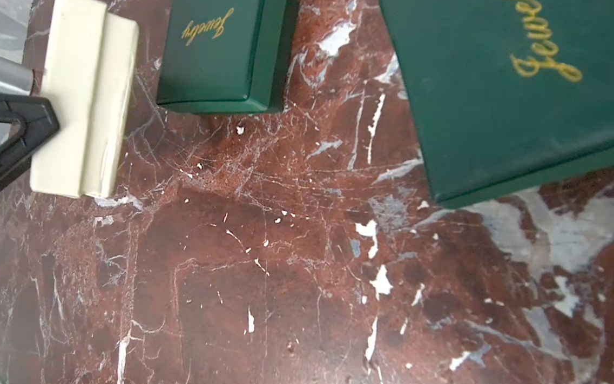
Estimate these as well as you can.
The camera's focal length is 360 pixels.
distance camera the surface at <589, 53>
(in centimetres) I'd say 11.5 centimetres.
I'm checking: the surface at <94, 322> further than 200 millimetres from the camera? Yes
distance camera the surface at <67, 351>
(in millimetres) The surface at <67, 351> sits about 322 millimetres away.
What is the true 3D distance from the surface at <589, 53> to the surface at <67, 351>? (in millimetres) 414 millimetres
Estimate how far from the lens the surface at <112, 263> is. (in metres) Maybe 0.300 metres.
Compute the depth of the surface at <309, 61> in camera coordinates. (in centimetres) 21.7 centimetres or so.
